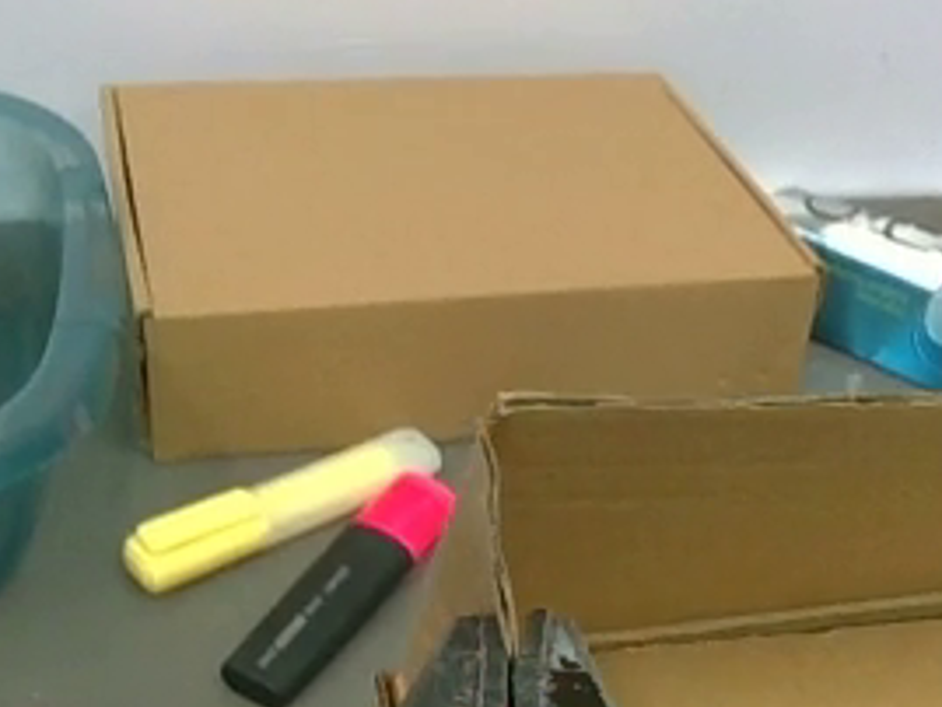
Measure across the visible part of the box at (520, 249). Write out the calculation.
Actual size ≈ 25.3 cm
Edge pixels: (136, 272), (786, 234)
Size in pixels = √((786 − 136)² + (272 − 234)²) = 651 px
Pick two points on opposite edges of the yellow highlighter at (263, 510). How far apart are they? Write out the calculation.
Actual size ≈ 11.9 cm
Edge pixels: (127, 569), (430, 440)
Size in pixels = √((430 − 127)² + (569 − 440)²) = 329 px
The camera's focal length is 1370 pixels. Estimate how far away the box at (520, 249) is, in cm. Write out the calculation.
Depth = focal length × actual size ÷ size in pixels = 1370 × 25.3 ÷ 651 = 53.2 cm
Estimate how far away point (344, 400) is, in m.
0.500
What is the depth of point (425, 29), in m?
0.637
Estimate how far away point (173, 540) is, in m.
0.442
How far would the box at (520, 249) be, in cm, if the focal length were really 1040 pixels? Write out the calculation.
Depth = focal length × actual size ÷ size in pixels = 1040 × 25.3 ÷ 651 = 40.4 cm
